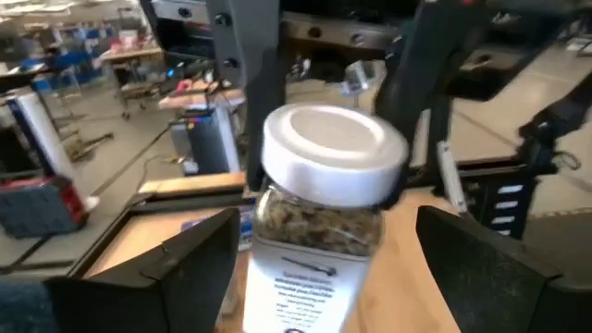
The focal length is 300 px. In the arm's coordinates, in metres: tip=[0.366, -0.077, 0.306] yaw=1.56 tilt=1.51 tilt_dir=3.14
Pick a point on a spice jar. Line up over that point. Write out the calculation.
Spice jar: at (334, 154)
Where the gripper would land: (325, 221)
Gap right in the image ≈ 0.003 m
Gap up in the image ≈ -0.020 m (measured in the arm's xy plane; from this camera angle, the point appears above the landing spot)
Image right, in the arm's axes = (cos(yaw), sin(yaw)) = (cos(1.56), sin(1.56)) = (0.011, 1.000)
Image up, in the arm's axes = (-sin(yaw), cos(yaw)) = (-1.000, 0.011)
Move = gap right × image right + gap up × image up = 0.003 × (0.011, 1.000) + (-0.020) × (-1.000, 0.011) = (0.020, 0.003) m
Goal = tip + move = (0.366, -0.077) + (0.020, 0.003) = (0.386, -0.074) m
Distance to move = √(0.020² + 0.003²) = 0.02022 m
Already lined up (within 0.02 m)? 0.02022 ≥ 0.02, so no
